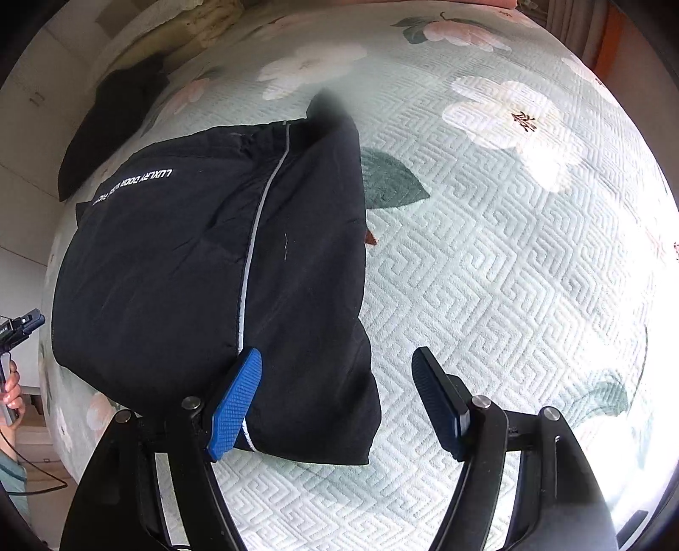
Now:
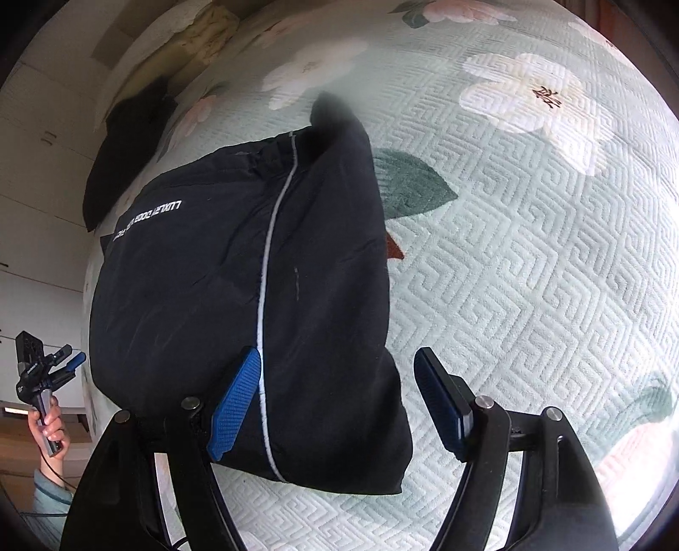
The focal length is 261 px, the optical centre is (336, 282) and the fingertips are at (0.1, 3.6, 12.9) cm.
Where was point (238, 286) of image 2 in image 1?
[226, 248]
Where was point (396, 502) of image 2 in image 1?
[359, 480]
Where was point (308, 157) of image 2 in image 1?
[301, 144]
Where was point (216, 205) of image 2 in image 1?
[205, 178]
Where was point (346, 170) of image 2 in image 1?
[338, 158]
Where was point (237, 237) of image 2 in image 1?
[225, 206]
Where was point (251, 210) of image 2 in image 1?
[240, 185]
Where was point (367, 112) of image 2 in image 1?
[356, 114]
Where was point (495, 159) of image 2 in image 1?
[467, 168]
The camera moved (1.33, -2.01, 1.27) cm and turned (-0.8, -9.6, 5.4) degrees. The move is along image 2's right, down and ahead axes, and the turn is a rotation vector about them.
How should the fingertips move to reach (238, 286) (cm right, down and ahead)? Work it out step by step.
In image 1: (226, 248)
Lens distortion: too large to triangulate
Estimated depth ≈ 15.2 cm
Right of the camera ≈ -6.0 cm
Down from the camera ≈ 0.3 cm
Offset = (right, down, depth) - fingertips = (-6.0, 0.3, 15.2) - (0.1, 3.6, 12.9) = (-6.1, -3.3, 2.3) cm
Between the fingers? no
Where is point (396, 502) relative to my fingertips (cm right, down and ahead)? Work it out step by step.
In image 1: (359, 480)
Lens distortion: too large to triangulate
Estimated depth ≈ 14.1 cm
Right of the camera ≈ 4.6 cm
Down from the camera ≈ 16.7 cm
Offset = (right, down, depth) - fingertips = (4.6, 16.7, 14.1) - (0.1, 3.6, 12.9) = (4.5, 13.1, 1.2) cm
Between the fingers? no
